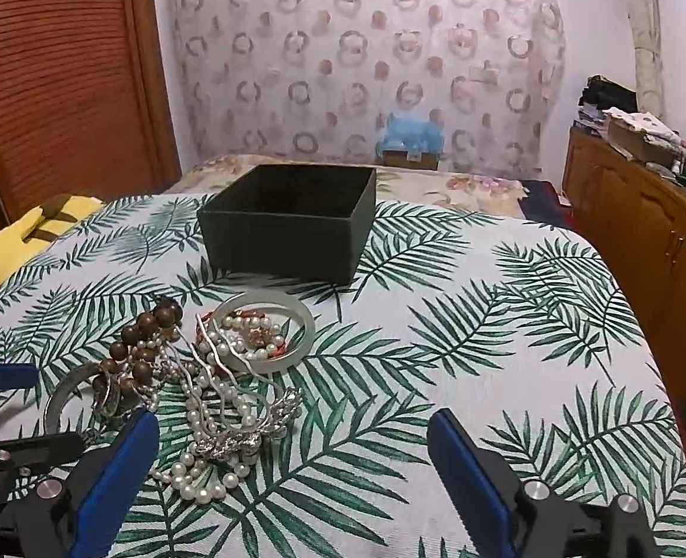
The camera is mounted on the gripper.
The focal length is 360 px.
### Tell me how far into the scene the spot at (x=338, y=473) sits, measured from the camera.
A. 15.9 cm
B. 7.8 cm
A

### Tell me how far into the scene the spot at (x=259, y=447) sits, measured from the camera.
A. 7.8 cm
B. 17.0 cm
B

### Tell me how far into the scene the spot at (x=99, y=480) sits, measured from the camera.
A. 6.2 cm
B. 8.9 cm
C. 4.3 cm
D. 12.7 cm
A

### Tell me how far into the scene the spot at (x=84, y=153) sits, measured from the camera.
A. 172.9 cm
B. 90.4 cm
B

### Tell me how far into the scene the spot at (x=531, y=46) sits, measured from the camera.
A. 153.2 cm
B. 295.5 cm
A

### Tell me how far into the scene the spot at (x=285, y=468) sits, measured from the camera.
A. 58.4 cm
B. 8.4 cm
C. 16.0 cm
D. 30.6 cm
C

